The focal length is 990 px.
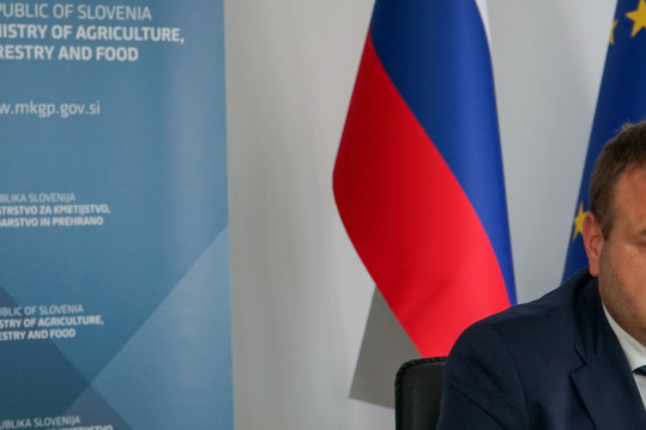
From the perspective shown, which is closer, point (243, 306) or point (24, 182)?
point (24, 182)

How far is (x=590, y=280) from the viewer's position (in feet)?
5.64

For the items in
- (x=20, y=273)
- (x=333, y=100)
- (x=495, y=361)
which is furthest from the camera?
(x=333, y=100)

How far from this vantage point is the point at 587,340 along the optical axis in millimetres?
1555

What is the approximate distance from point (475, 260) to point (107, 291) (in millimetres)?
981

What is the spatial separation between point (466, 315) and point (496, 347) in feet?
3.93

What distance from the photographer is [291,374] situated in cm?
339

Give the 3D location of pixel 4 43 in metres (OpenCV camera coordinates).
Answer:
(-0.78, -0.42, 2.55)

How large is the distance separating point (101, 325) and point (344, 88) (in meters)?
1.24

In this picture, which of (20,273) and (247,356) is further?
(247,356)

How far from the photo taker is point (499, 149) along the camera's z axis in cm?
282

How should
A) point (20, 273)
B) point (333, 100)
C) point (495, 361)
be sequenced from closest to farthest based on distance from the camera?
point (495, 361), point (20, 273), point (333, 100)

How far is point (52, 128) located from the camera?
8.44ft

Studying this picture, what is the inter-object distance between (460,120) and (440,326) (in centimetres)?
57

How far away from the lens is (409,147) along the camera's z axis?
2.76m

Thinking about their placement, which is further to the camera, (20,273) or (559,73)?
(559,73)

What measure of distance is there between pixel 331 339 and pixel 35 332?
44.3 inches

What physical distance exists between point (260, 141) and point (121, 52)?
2.75 ft

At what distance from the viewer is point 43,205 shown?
8.42 ft

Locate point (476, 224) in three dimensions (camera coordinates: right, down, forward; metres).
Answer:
(0.43, 0.03, 2.74)

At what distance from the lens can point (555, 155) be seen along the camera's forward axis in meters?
3.43

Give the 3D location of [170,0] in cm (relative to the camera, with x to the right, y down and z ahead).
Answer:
(-39, -55, 262)

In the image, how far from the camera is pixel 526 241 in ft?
11.3
